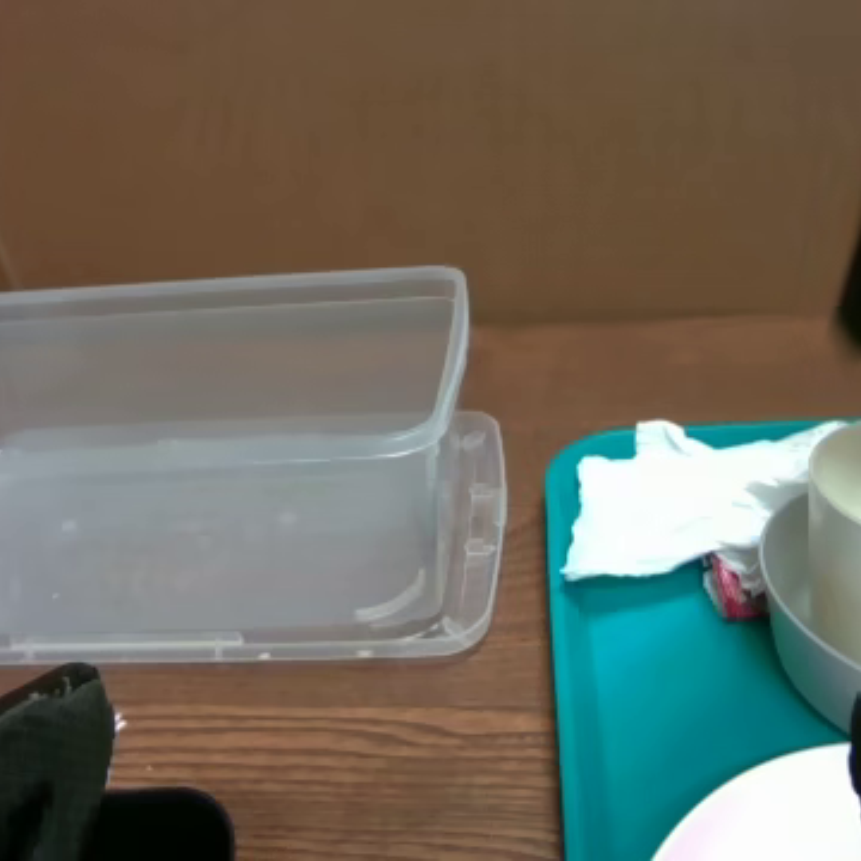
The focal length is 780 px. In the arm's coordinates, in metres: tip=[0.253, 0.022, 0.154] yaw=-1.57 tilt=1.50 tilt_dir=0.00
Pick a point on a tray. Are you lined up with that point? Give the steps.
Tray: pixel (682, 709)
Where the gripper would land if it went straight down: below the image
Offset right in the image: about 0.065 m
Offset up in the image: about 0.132 m
Image right, in the arm's axes = (cos(yaw), sin(yaw)) = (cos(-1.57), sin(-1.57)) = (0.001, -1.000)
Image up, in the arm's axes = (-sin(yaw), cos(yaw)) = (1.000, 0.001)
Move = offset right * image right + offset up * image up = 0.065 * (0.001, -1.000) + 0.132 * (1.000, 0.001) = (0.132, -0.065) m
Goal = tip + move = (0.253, 0.022) + (0.132, -0.065) = (0.385, -0.043) m
Length of the move = sqrt(0.132^2 + (-0.065)^2) = 0.147 m
Lined up (within 0.02 m)? 0.147 >= 0.02, so no
